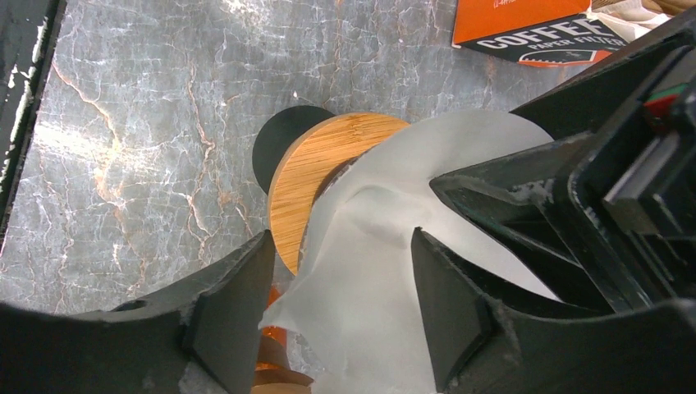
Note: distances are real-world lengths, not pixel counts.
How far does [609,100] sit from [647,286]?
0.242 ft

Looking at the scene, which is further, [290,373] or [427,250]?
[290,373]

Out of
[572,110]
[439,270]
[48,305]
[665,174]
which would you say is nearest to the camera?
[665,174]

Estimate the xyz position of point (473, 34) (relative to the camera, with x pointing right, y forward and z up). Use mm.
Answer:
(108, 302, 140)

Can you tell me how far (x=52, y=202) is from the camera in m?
0.260

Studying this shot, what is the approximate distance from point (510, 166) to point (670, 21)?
73 millimetres

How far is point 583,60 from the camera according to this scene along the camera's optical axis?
1.040 feet

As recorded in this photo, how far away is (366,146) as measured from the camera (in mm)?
175

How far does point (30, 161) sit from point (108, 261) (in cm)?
9.1

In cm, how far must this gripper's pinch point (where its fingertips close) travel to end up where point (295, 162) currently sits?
4.3

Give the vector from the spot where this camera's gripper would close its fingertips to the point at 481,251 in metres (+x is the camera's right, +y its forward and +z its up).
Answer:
(0.060, 0.002, -0.006)

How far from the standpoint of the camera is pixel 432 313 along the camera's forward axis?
112 millimetres

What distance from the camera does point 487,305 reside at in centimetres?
7.3

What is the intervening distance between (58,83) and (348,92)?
21.1 cm

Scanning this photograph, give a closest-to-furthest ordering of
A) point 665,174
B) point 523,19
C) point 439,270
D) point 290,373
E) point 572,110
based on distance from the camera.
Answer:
1. point 665,174
2. point 439,270
3. point 572,110
4. point 290,373
5. point 523,19

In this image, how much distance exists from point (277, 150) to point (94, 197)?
14.6 centimetres

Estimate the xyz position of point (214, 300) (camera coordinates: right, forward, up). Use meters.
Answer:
(-0.030, 0.080, -0.023)

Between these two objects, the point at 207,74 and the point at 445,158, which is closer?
the point at 445,158

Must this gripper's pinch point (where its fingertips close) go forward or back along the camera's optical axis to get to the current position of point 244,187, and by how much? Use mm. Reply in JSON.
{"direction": "forward", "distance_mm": 156}

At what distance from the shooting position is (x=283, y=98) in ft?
0.966

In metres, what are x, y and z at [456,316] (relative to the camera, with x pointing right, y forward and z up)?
(0.027, 0.088, -0.029)

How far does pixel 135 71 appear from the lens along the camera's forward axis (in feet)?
0.829

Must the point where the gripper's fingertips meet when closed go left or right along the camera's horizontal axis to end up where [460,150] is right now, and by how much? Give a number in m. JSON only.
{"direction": "right", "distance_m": 0.048}

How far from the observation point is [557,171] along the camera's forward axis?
78 millimetres

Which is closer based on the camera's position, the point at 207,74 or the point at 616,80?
the point at 616,80

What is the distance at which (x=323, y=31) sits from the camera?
0.949 feet

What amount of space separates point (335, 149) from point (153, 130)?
0.572 feet
